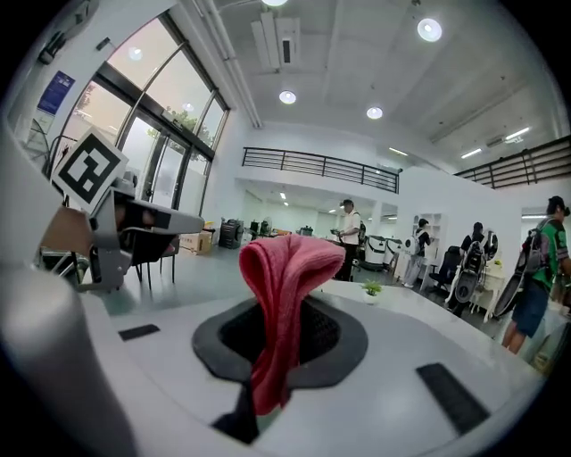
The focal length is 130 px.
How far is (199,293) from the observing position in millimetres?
1442

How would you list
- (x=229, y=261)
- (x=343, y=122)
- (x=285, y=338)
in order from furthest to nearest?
(x=343, y=122) → (x=229, y=261) → (x=285, y=338)

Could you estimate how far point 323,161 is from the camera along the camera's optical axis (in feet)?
13.755

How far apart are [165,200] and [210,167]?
1.669 meters

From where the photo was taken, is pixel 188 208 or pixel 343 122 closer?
pixel 188 208

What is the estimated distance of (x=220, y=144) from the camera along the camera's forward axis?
11.683ft

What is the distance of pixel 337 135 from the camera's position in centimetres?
422.6

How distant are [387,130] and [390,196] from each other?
2591 millimetres

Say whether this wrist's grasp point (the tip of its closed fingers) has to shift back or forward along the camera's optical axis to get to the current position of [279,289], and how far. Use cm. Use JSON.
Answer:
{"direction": "back", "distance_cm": 2.5}

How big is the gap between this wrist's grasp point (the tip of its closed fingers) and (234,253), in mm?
3798

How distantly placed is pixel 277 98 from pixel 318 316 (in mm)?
5590

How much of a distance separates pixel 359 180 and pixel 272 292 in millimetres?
4974

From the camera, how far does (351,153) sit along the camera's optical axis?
4.185m

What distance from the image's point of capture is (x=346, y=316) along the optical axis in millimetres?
61

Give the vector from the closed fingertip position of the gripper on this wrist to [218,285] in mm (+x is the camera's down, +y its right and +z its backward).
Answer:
(853, -966, -1651)

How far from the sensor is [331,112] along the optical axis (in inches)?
152.55

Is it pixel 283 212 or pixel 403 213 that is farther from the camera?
pixel 283 212

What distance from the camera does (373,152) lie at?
4111 mm

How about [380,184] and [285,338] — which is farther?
[380,184]

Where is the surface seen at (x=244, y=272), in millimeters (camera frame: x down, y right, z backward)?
(33, -26, -85)

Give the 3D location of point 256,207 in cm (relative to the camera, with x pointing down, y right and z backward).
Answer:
(-63.3, -112.6, -530.9)

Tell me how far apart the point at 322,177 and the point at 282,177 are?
4.308 ft

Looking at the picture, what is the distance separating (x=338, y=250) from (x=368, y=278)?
12.146 ft

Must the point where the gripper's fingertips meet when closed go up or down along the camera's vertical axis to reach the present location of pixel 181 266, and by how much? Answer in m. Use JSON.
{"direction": "down", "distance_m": 0.711}

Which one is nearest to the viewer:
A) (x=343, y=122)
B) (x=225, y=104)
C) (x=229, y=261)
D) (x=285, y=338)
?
(x=285, y=338)

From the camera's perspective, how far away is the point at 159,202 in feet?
7.632

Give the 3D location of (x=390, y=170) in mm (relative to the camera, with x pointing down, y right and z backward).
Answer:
(-1970, 3906, -4048)
